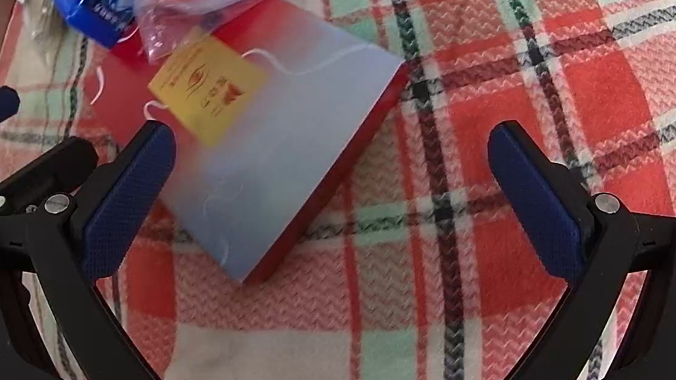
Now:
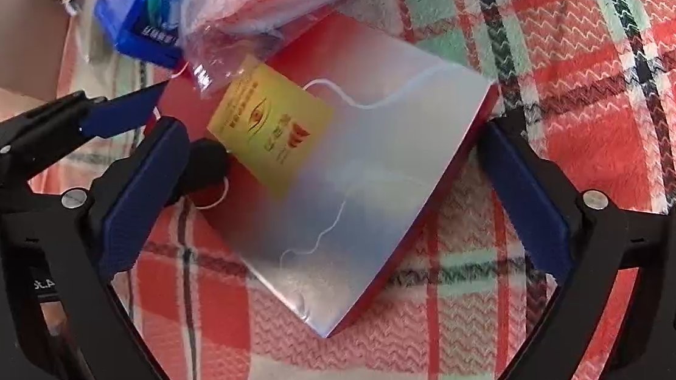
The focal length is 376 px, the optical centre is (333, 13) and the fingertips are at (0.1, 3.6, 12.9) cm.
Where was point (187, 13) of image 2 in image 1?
out of view
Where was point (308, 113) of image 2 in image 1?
[243, 76]
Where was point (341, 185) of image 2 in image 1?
[266, 137]
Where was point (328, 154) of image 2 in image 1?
[258, 111]
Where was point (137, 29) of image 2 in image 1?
[89, 4]
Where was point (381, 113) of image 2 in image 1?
[307, 79]
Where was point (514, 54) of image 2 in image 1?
[418, 38]
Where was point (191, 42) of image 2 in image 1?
[144, 11]
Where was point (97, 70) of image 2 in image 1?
[40, 49]
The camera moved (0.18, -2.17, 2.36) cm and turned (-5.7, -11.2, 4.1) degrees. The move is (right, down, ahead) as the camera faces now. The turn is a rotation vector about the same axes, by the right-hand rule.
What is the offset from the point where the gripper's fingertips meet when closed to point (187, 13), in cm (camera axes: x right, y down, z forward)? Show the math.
Match in image 1: out of view, so can't triangulate
Estimated depth ≈ 14.1 cm
Right of the camera ≈ -5.8 cm
Down from the camera ≈ 0.0 cm
From the fingertips = (right, down, depth) − fingertips = (-5.8, 0.0, 14.1) − (0.1, 3.6, 12.9) = (-5.9, -3.6, 1.2) cm
Is that point where the fingertips would close? no
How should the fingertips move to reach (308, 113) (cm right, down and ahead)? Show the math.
Match in image 1: (243, 76)
Lens distortion: small
With the camera's turn undone = (243, 76) rotated by (5.7, 11.2, -4.1) degrees = (322, 40)
Disparity in y = 40 − 113 = -73 px
Pixels from centre = 40 − 13 = 27 px
Depth = (focal length × move down − pixels from centre × move ahead) / disparity = (376 × (-2.17) − 27 × 2.36) / (-73) = (-815.92 − 63.72) / (-73) = -879.64 / (-73) = 12.0 cm
Right of the camera = (x − centre x) × depth / focal length = (308 − 333) × 12.0 / 376 = -0.8 cm
Down from the camera = (y − centre y) × depth / focal length = (113 − 13) × 12.0 / 376 = 3.2 cm
From the fingertips = (right, down, depth) − fingertips = (-0.8, 3.2, 12.0) − (0.1, 3.6, 12.9) = (-0.9, -0.4, -0.9) cm
Is that point where the fingertips would close? yes
